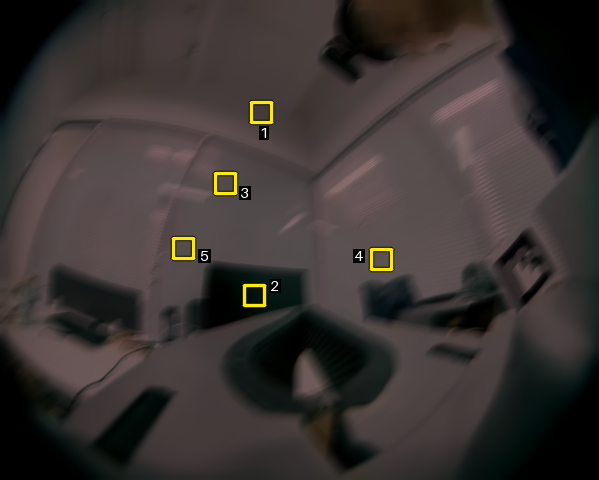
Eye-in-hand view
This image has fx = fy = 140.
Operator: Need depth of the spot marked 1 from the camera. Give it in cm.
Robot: Approx. 155.1 centimetres.
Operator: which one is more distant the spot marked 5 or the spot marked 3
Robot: The spot marked 3.
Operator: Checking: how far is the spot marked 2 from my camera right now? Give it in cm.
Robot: Approx. 75.7 centimetres.
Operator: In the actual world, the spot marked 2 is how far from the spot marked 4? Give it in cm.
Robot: Approx. 83.6 centimetres.
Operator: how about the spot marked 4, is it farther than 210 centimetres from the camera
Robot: No.
